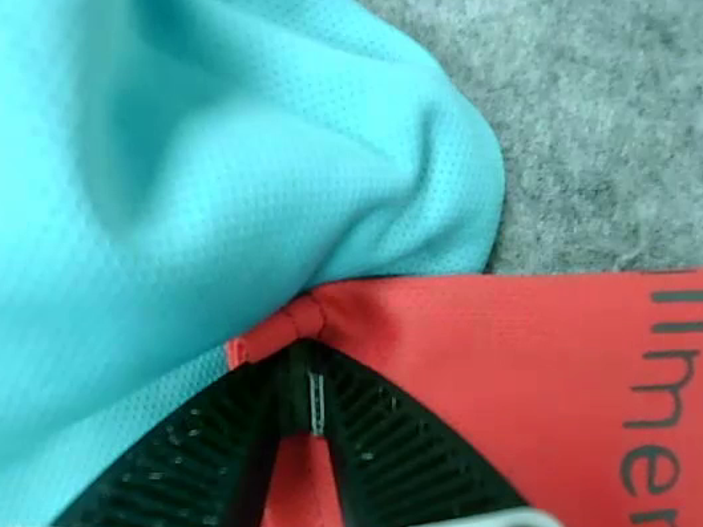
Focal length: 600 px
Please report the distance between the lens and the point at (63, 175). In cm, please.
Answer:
The point at (63, 175) has a depth from the camera of 9.2 centimeters.
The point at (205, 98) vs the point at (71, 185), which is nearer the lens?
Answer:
Of the point at (205, 98) and the point at (71, 185), the shallower in depth is the point at (71, 185).
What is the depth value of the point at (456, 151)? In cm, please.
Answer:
The distance from the camera to the point at (456, 151) is 12.5 centimeters.
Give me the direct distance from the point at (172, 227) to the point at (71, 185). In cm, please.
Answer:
distance from the point at (172, 227) to the point at (71, 185) is roughly 1.7 centimeters
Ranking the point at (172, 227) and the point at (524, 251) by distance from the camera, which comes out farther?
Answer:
Out of the point at (172, 227) and the point at (524, 251), the one further from the camera is the point at (524, 251).
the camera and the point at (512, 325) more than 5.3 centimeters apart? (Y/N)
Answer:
Y.
